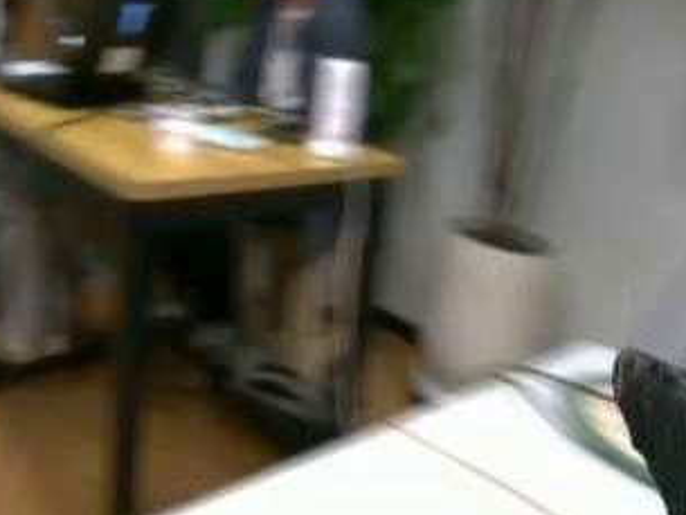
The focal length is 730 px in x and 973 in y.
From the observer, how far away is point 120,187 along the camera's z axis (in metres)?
1.263

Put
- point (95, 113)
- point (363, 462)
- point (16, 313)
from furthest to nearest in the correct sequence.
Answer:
point (16, 313)
point (95, 113)
point (363, 462)

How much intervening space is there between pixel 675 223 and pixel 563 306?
0.404 metres

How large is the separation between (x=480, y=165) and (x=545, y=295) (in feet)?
1.951

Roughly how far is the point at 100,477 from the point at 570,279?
5.504 feet

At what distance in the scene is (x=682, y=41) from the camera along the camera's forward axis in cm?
243.7

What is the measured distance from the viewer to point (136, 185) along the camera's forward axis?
1.251 m

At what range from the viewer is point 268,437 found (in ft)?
7.350

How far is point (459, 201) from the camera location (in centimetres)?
297.4

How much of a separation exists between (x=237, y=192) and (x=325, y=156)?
325 mm

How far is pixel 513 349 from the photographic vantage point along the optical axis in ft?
8.030

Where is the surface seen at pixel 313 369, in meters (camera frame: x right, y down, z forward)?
(-0.102, 0.290, 2.511)

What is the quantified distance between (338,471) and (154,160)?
93.7cm

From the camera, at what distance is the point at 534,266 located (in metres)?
2.389

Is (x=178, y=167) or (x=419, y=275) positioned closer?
(x=178, y=167)

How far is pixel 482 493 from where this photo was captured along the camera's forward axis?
1.921 feet

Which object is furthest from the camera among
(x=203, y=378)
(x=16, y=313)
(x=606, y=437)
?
(x=203, y=378)

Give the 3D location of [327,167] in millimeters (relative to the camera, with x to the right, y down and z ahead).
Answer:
(-38, -144, 1625)

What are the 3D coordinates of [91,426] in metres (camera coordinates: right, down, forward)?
(-0.743, 0.372, 2.062)

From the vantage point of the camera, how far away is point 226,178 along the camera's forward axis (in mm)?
1394

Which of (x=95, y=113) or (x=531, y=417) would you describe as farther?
(x=95, y=113)

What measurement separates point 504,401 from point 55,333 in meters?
1.747

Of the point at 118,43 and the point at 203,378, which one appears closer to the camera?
the point at 118,43
